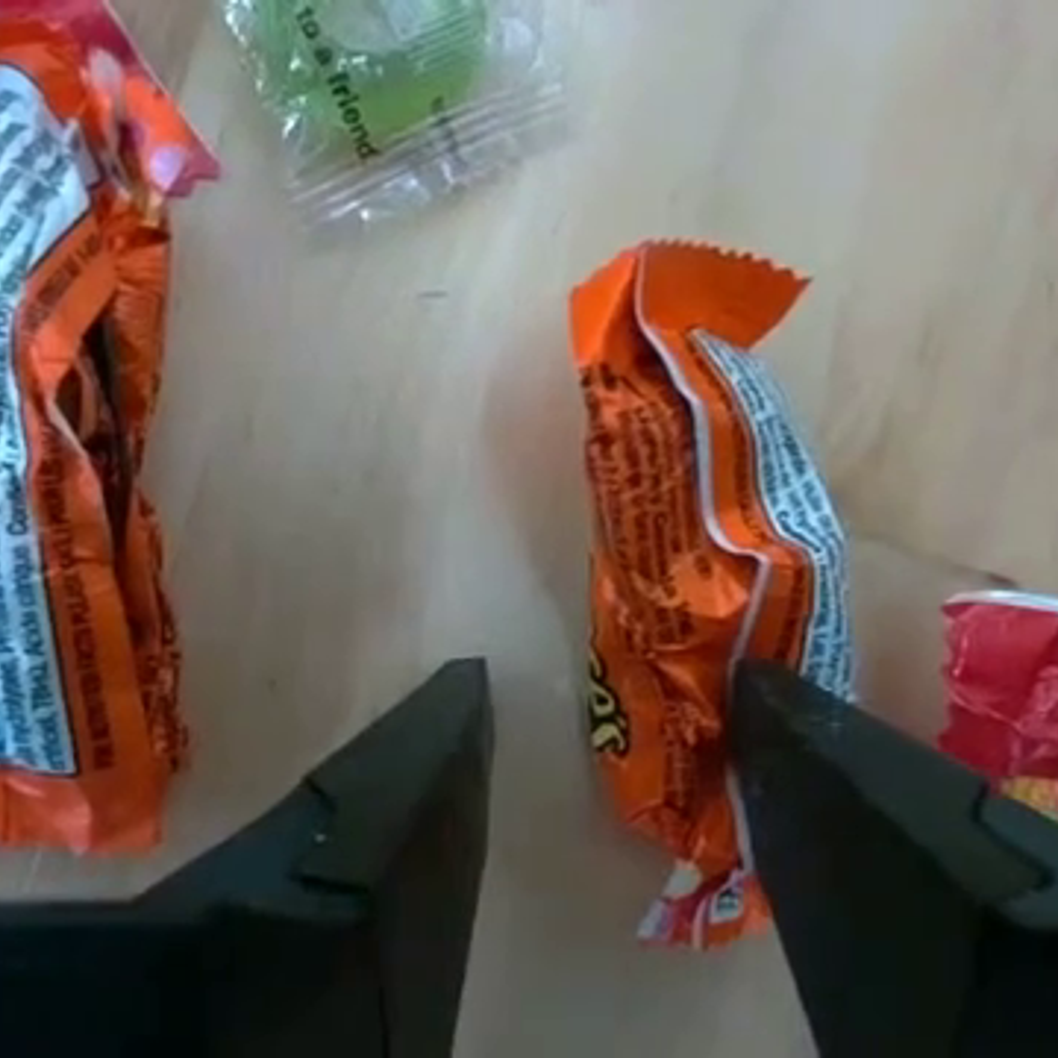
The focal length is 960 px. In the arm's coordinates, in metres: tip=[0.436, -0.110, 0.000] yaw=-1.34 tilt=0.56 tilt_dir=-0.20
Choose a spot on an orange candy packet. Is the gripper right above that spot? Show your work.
Orange candy packet: at (712, 677)
Where the gripper would land: (616, 703)
Offset right in the picture ≈ 0.007 m
Offset up in the picture ≈ 0.003 m
Picture right, in the arm's axes = (cos(yaw), sin(yaw)) = (cos(-1.34), sin(-1.34)) = (0.229, -0.973)
Picture up, in the arm's axes = (-sin(yaw), cos(yaw)) = (0.973, 0.229)
Move = offset right × picture right + offset up × picture up = 0.007 × (0.229, -0.973) + 0.003 × (0.973, 0.229) = (0.005, -0.006) m
Target = tip + move = (0.436, -0.110) + (0.005, -0.006) = (0.441, -0.116) m
Length of the move = √(0.005² + (-0.006)²) = 0.008 m
Lined up (within 0.02 m)? 0.008 < 0.02, so yes
